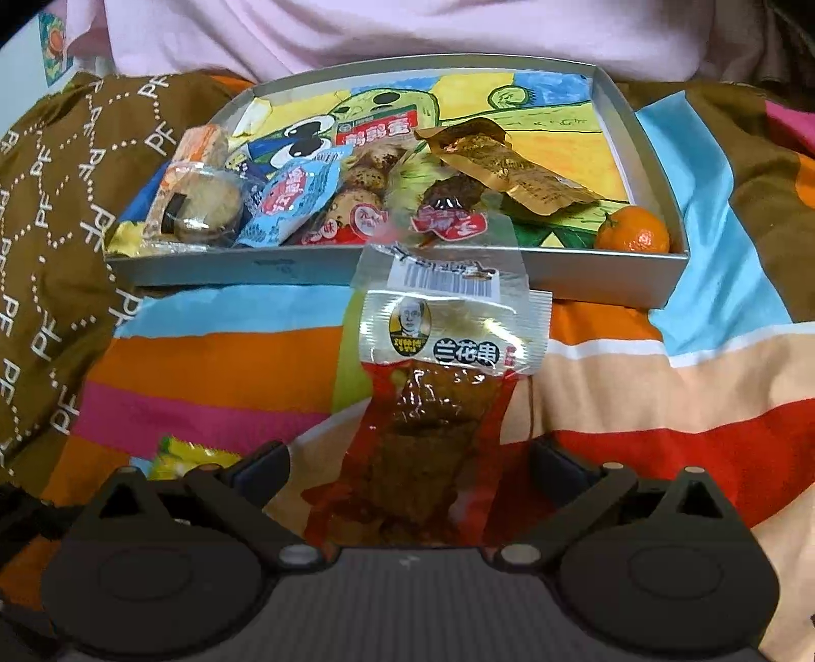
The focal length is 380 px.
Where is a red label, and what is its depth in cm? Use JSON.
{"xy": [451, 224], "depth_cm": 13.7}
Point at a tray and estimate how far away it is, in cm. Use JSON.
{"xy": [581, 274], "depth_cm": 13.5}
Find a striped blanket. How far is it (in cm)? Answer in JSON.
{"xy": [708, 380], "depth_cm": 12.7}
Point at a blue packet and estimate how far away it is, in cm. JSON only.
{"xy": [304, 185], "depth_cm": 19.2}
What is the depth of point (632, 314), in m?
0.147
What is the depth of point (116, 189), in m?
0.211
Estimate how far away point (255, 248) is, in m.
0.162
